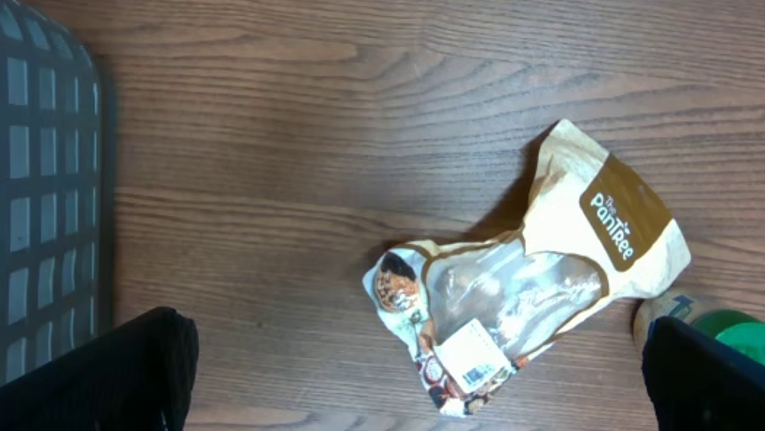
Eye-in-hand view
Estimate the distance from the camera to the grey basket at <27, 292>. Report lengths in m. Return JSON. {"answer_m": 0.239}
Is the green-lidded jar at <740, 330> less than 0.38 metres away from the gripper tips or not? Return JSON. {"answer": true}
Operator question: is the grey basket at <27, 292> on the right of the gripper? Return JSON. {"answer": false}
